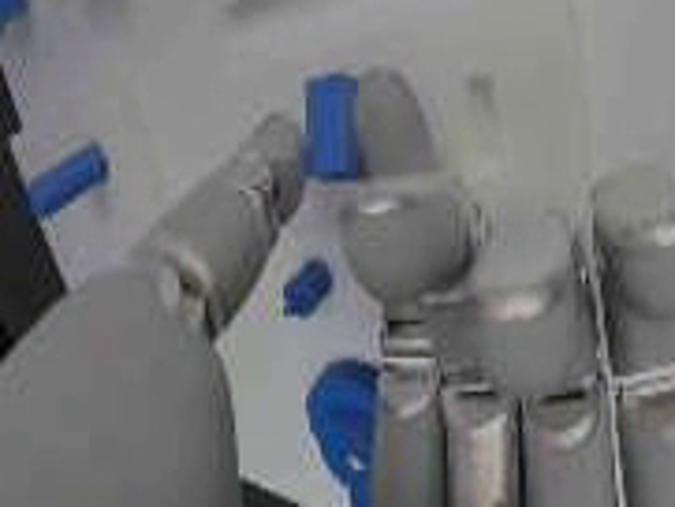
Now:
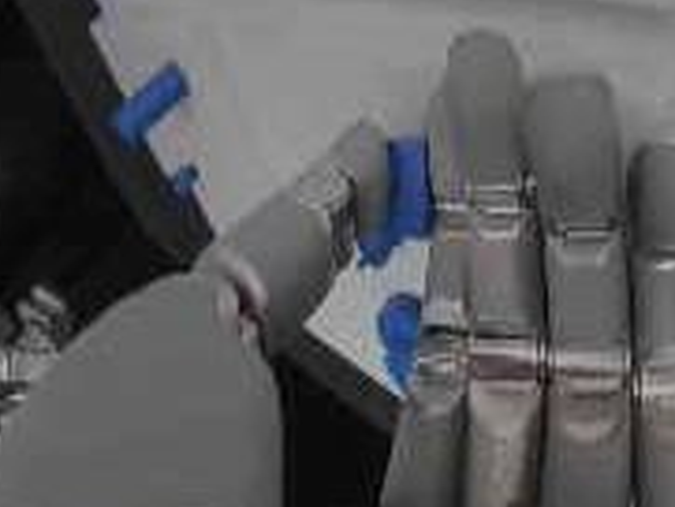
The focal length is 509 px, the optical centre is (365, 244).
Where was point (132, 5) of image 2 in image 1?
[53, 93]
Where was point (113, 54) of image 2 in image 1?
[26, 157]
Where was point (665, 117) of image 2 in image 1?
[565, 6]
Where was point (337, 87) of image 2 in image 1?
[256, 117]
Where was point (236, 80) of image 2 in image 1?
[154, 151]
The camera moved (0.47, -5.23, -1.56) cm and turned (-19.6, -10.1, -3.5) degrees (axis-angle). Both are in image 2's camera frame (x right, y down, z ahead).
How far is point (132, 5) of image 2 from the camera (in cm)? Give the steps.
Same point in image 1: (53, 93)
Lens distortion: too large to triangulate
Depth ≈ 26.1 cm
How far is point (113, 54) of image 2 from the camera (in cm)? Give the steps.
Same point in image 1: (26, 157)
Lens distortion: too large to triangulate
Depth ≈ 29.8 cm
